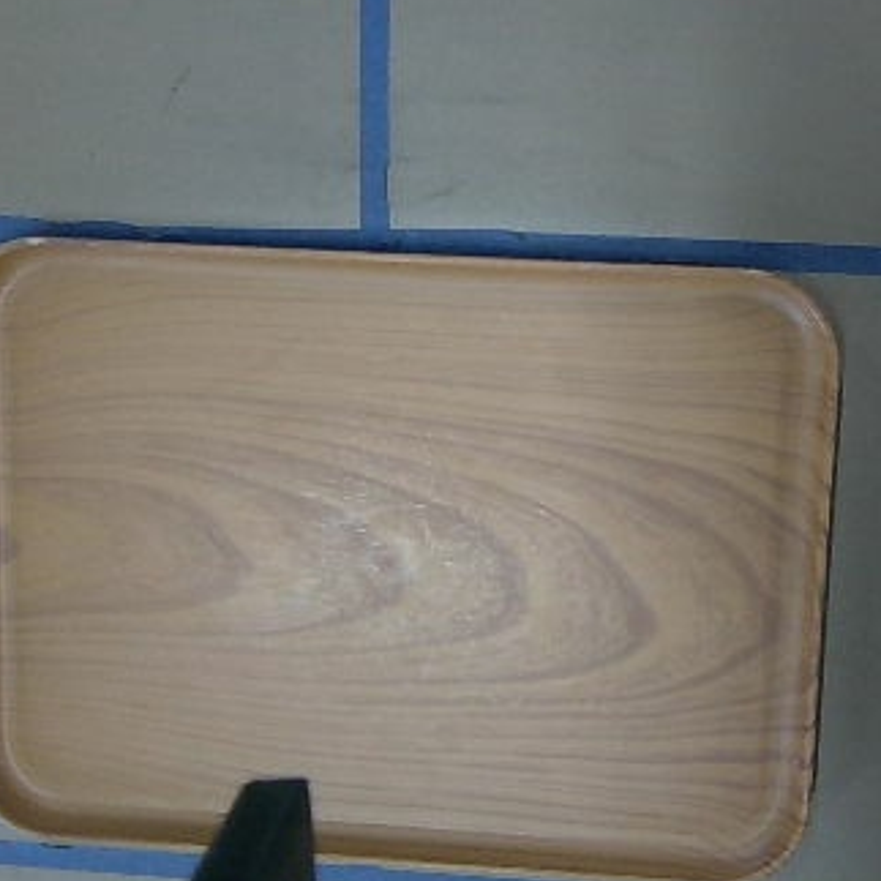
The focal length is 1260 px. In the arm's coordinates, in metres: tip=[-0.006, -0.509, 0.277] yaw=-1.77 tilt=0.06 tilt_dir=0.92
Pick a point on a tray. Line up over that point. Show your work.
Tray: pixel (435, 538)
Where the gripper would land: (680, 445)
Error right in the image ≈ -0.089 m
Error up in the image ≈ -0.032 m
Image right, in the arm's axes = (cos(yaw), sin(yaw)) = (cos(-1.77), sin(-1.77)) = (-0.198, -0.980)
Image up, in the arm's axes = (-sin(yaw), cos(yaw)) = (0.980, -0.198)
Move = error right × image right + error up × image up = -0.089 × (-0.198, -0.980) + (-0.032) × (0.980, -0.198) = (-0.014, 0.094) m
New position = tip + move = (-0.006, -0.509) + (-0.014, 0.094) = (-0.020, -0.415) m
Length of the move = √((-0.014)² + 0.094²) = 0.095 m
Lined up before moving (within 0.02 m)? 0.095 ≥ 0.02, so no
